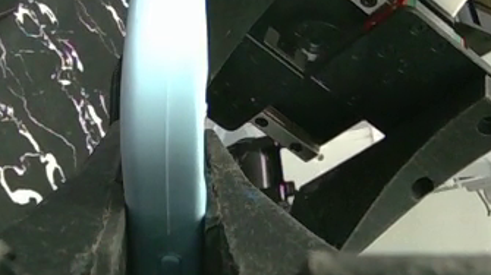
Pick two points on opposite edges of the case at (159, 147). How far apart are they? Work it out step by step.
Actual size ≈ 1.2 cm
Opposite edges: (120, 147), (204, 147)
Size in pixels = 204 − 120 = 84 px
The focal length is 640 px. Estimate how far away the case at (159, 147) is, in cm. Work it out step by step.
Distance from the camera = focal length × actual size / size in pixels = 640 × 1.2 / 84 = 9.1 cm
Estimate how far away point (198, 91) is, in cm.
9.4
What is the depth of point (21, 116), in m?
0.530
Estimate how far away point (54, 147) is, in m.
0.555
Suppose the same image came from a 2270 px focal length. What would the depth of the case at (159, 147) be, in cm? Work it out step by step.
Distance from the camera = focal length × actual size / size in pixels = 2270 × 1.2 / 84 = 32.4 cm
